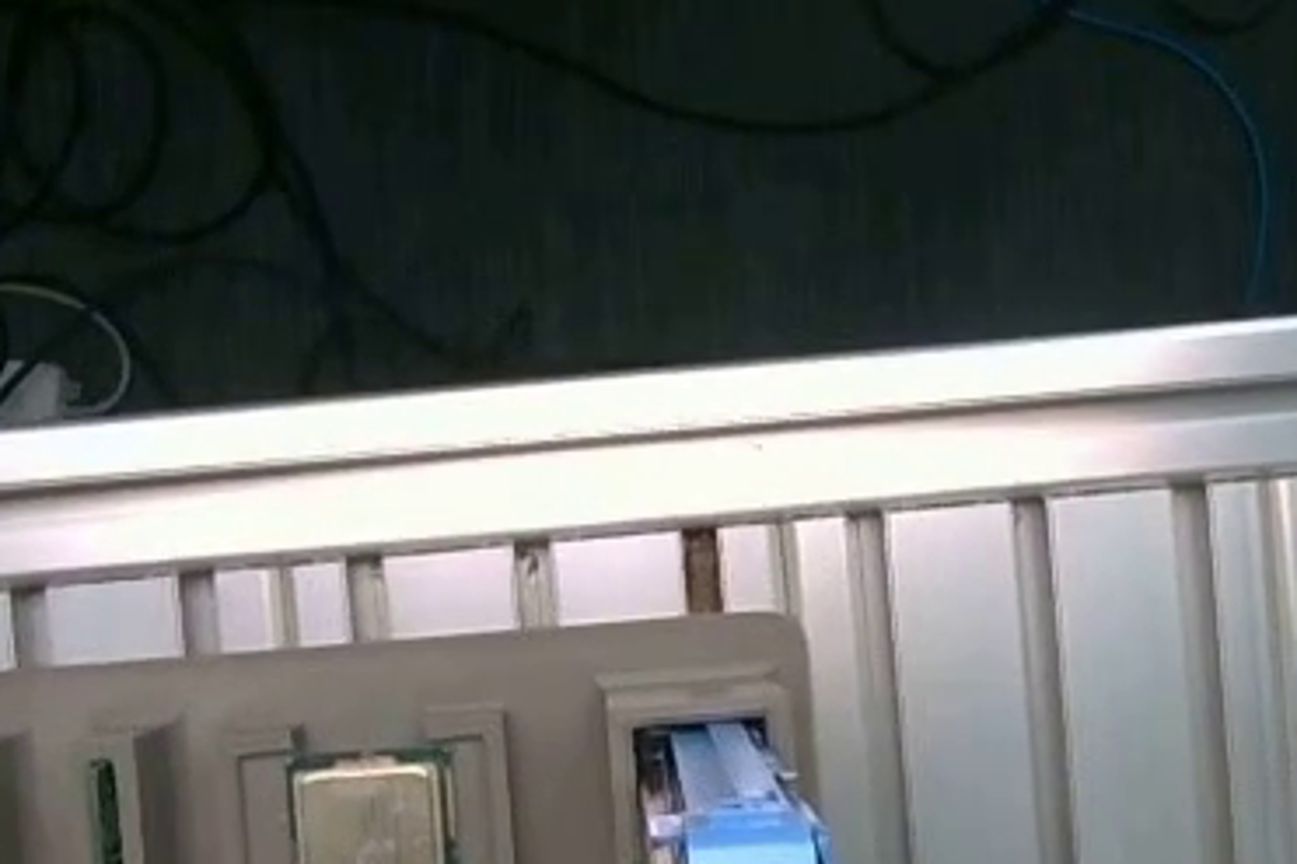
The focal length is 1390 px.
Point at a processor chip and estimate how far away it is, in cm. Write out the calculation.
Position in the image: (372, 816)
Edge pixels: (294, 839), (447, 830)
Size in pixels = sqrt((447 - 294)^2 + (839 - 830)^2) = 153 px
True size ≈ 3.4 cm
Distance from the camera = focal length * true size / size in pixels = 1390 * 3.4 / 153 = 30.9 cm
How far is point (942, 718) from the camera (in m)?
0.330
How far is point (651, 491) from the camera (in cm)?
32.7
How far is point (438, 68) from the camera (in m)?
1.131
